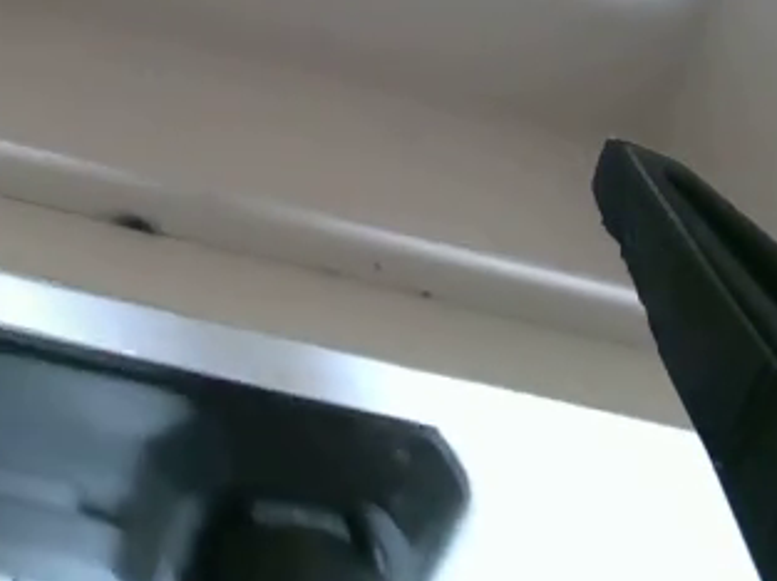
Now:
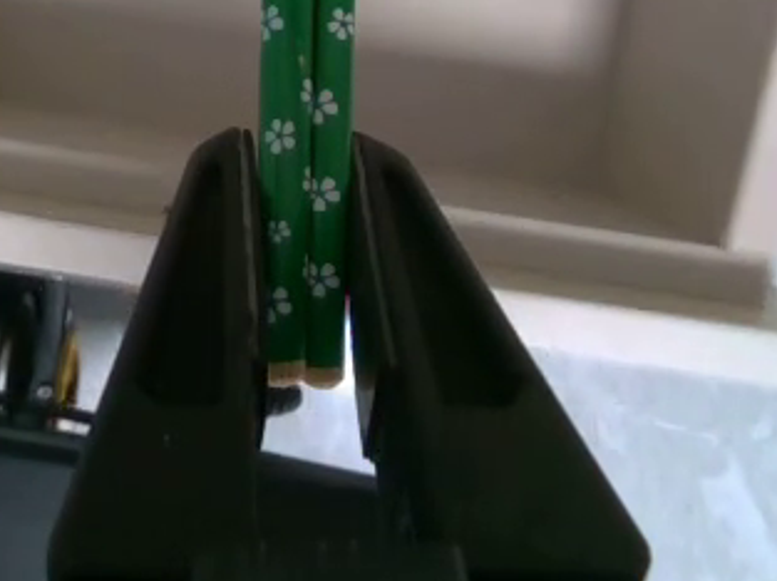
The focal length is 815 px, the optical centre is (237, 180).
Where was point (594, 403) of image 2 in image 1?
hidden
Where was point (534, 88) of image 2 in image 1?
[587, 14]
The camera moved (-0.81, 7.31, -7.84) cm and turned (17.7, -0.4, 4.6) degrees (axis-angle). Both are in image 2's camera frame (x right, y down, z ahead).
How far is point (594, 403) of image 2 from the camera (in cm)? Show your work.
In image 1: hidden, so can't triangulate
Estimated depth ≈ 84.6 cm
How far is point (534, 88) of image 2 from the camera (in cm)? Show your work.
In image 1: (587, 14)
Lens distortion: small
Without the rotation = (587, 14) rotated by (-17.7, 0.4, -4.6) degrees = (583, 241)
Disparity in y = 241 − 88 = 153 px
Pixels from centre = 241 − 180 = 61 px
Depth = (focal length × move down − pixels from centre × move ahead) / disparity = (815 × 7.31 − 61 × (-7.84)) / 153 = (5957.65 − (-478.24)) / 153 = 6435.89 / 153 = 42.1 cm
